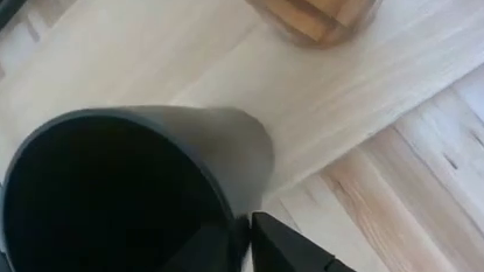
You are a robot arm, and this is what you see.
The Euclidean distance from the gripper fingertips to the black cup located at (128, 176) is 2.4 inches.
